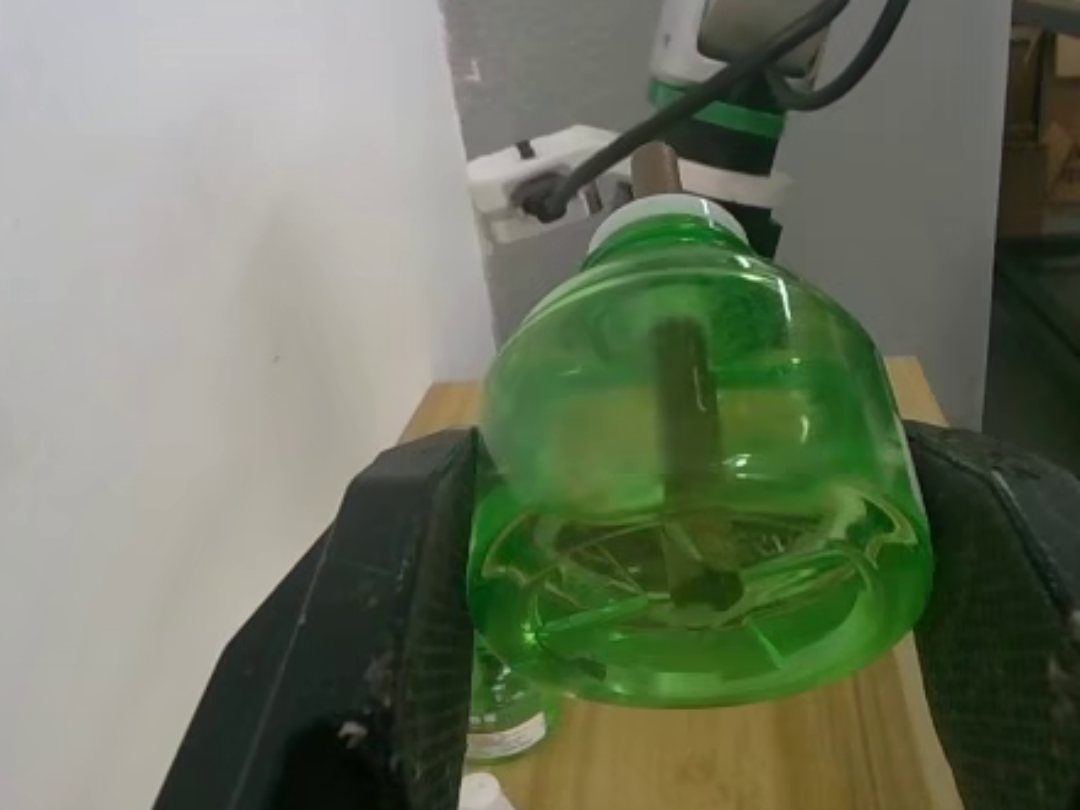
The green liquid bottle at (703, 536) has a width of 0.04 m.
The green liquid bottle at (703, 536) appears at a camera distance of 0.08 m.
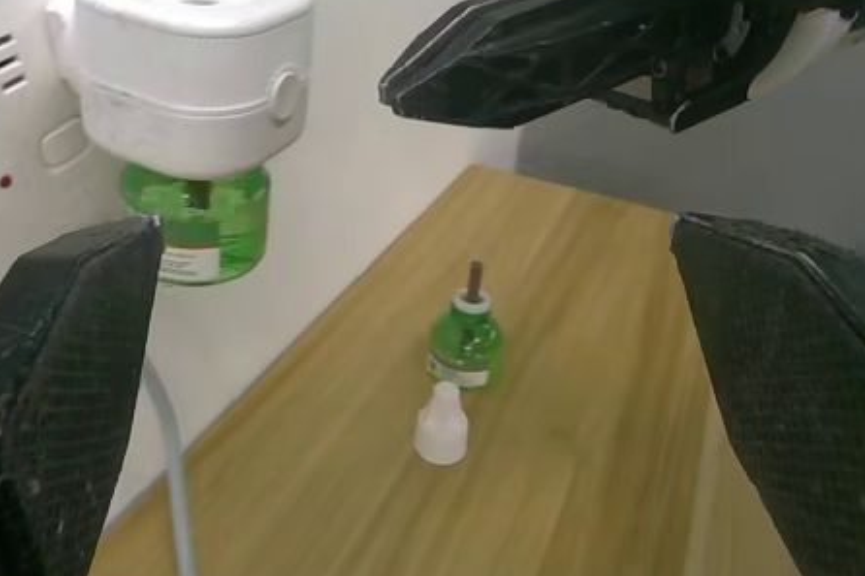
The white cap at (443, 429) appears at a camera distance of 0.39 m.
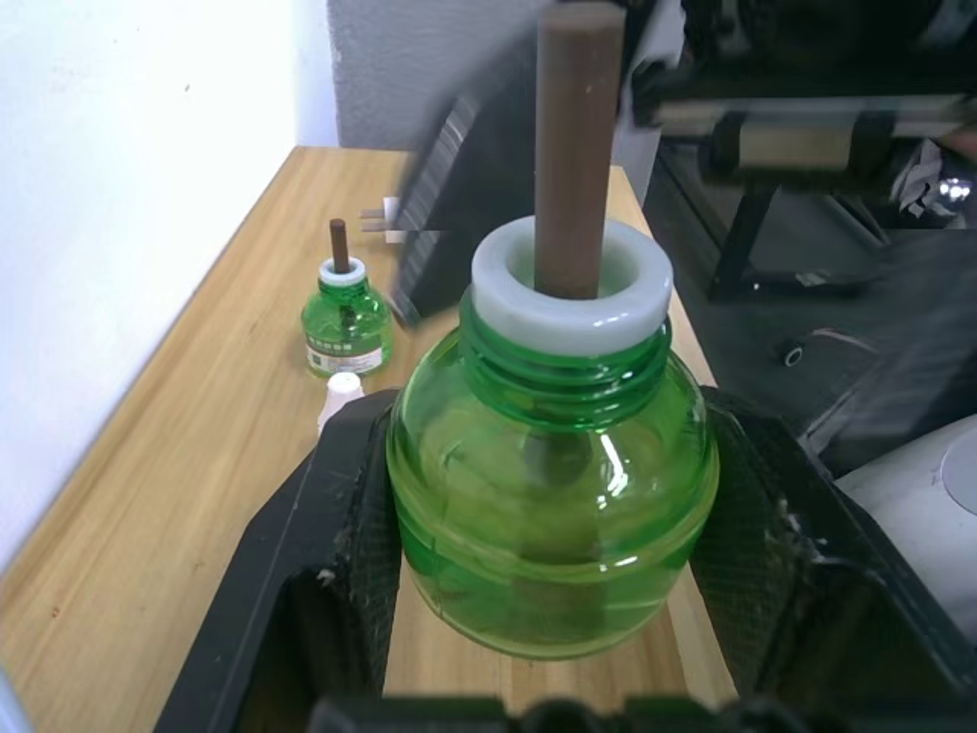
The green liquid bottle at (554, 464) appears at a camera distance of 0.07 m.
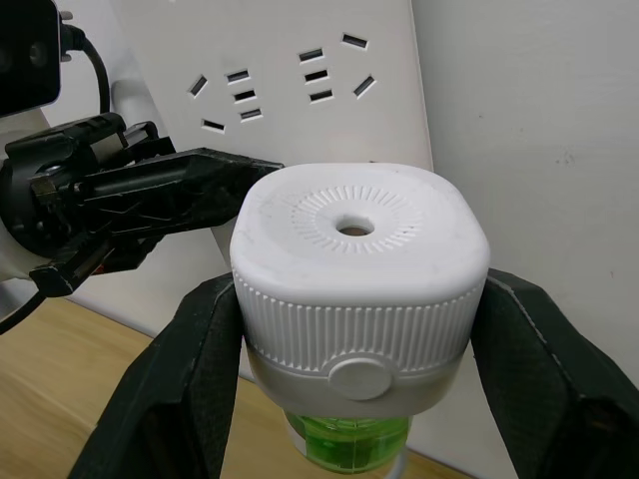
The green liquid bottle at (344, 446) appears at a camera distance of 0.11 m.
